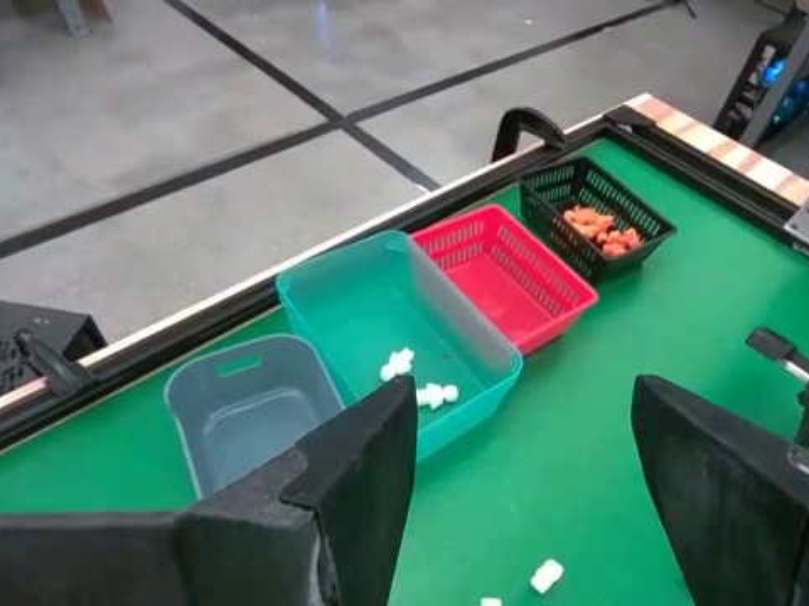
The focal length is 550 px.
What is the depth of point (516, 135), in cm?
76.4
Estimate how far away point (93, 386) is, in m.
0.409
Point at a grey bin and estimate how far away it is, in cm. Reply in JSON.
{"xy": [251, 396], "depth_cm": 42.8}
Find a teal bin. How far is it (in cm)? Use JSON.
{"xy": [375, 303], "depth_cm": 51.8}
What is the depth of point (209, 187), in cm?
188.6
